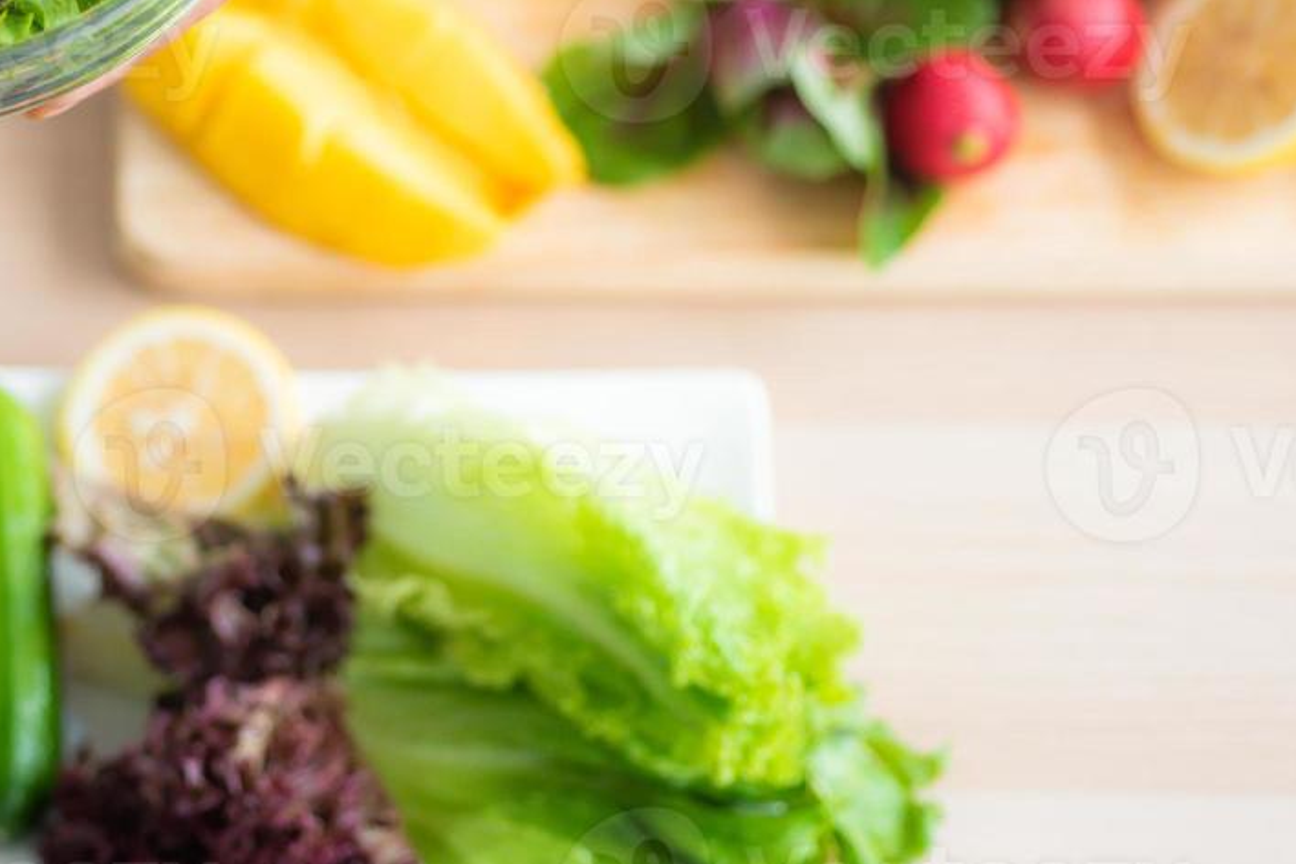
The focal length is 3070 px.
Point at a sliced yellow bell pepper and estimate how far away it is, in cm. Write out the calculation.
Pixel: (359, 108)
Opposite edges: (187, 33), (568, 183)
Size in the image = sqrt((568 - 187)**2 + (183 - 33)**2) = 409 px
Real size ~ 11.3 cm
Depth = focal length * real size / size in the image = 3070 * 11.3 / 409 = 84.8 cm
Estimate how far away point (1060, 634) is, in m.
0.810
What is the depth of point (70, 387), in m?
0.812
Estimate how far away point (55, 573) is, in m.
0.799
